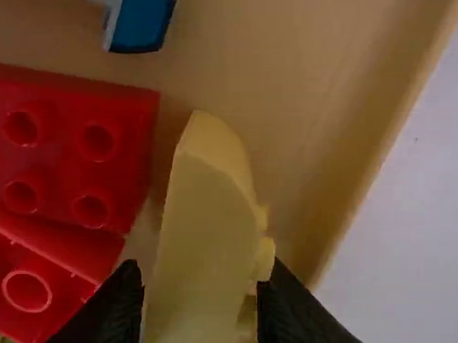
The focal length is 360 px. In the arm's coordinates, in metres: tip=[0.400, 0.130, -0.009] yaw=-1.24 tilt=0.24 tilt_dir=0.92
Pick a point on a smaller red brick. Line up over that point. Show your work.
Smaller red brick: pixel (34, 283)
Going straight down, the gripper lands at: (199, 275)
Offset right in the picture ≈ -0.043 m
Offset up in the picture ≈ -0.001 m
Picture right, in the arm's axes = (cos(yaw), sin(yaw)) = (cos(-1.24), sin(-1.24)) = (0.325, -0.946)
Picture up, in the arm's axes = (-sin(yaw), cos(yaw)) = (0.946, 0.325)
Move = offset right × picture right + offset up × picture up = -0.043 × (0.325, -0.946) + (-0.001) × (0.946, 0.325) = (-0.015, 0.040) m
Goal = tip + move = (0.400, 0.130) + (-0.015, 0.040) = (0.385, 0.170) m
Distance to move = √((-0.015)² + 0.040²) = 0.043 m
Lined up before moving (within 0.02 m)? 0.043 ≥ 0.02, so no
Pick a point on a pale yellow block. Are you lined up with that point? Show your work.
Pale yellow block: pixel (208, 234)
Going straight down, the gripper lands at: (199, 275)
Offset right in the picture ≈ 0.004 m
Offset up in the picture ≈ 0.021 m
Picture right, in the arm's axes = (cos(yaw), sin(yaw)) = (cos(-1.24), sin(-1.24)) = (0.325, -0.946)
Picture up, in the arm's axes = (-sin(yaw), cos(yaw)) = (0.946, 0.325)
Move = offset right × picture right + offset up × picture up = 0.004 × (0.325, -0.946) + 0.021 × (0.946, 0.325) = (0.021, 0.003) m
Goal = tip + move = (0.400, 0.130) + (0.021, 0.003) = (0.421, 0.133) m
Distance to move = √(0.021² + 0.003²) = 0.021 m
Lined up (within 0.02 m)? 0.021 ≥ 0.02, so no
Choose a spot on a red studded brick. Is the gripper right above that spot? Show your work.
Red studded brick: pixel (25, 142)
Going straight down, the gripper lands at: (199, 275)
Offset right in the picture ≈ -0.038 m
Offset up in the picture ≈ 0.038 m
Picture right, in the arm's axes = (cos(yaw), sin(yaw)) = (cos(-1.24), sin(-1.24)) = (0.325, -0.946)
Picture up, in the arm's axes = (-sin(yaw), cos(yaw)) = (0.946, 0.325)
Move = offset right × picture right + offset up × picture up = -0.038 × (0.325, -0.946) + 0.038 × (0.946, 0.325) = (0.024, 0.048) m
Goal = tip + move = (0.400, 0.130) + (0.024, 0.048) = (0.424, 0.178) m
Distance to move = √(0.024² + 0.048²) = 0.054 m
Lined up (within 0.02 m)? 0.054 ≥ 0.02, so no
